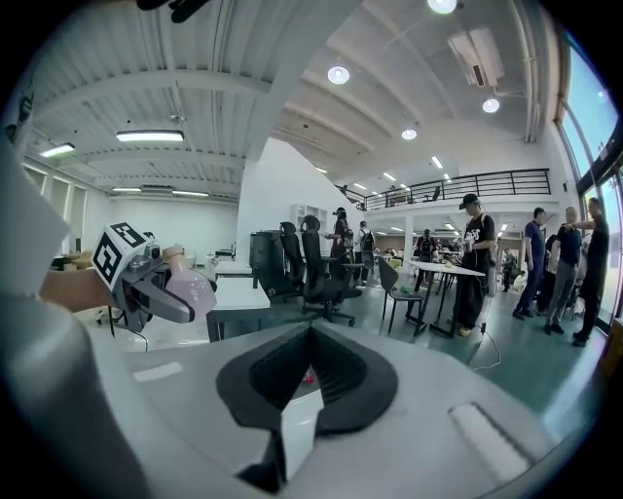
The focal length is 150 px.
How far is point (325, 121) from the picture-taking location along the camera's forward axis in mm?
4829

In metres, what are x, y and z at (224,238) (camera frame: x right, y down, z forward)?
(-3.100, -0.448, 4.765)

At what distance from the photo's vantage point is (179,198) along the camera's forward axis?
12.632 ft

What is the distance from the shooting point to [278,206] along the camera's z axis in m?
3.193

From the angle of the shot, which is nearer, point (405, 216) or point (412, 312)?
point (412, 312)

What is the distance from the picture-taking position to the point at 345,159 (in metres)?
7.189

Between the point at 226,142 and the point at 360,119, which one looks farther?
the point at 360,119

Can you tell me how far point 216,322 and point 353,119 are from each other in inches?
287.01

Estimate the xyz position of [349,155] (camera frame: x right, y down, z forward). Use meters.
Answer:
(2.004, -5.007, 6.795)

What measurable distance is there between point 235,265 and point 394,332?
2.250 meters

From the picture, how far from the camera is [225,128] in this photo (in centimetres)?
167.1

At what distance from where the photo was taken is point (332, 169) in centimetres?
779.7

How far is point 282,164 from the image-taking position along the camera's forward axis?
3252 millimetres

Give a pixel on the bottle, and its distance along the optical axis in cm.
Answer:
(191,288), 16.7 cm

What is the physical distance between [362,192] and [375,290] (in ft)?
22.682

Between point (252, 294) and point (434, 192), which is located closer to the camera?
point (252, 294)

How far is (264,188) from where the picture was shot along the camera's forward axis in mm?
2976

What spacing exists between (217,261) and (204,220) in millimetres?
3126
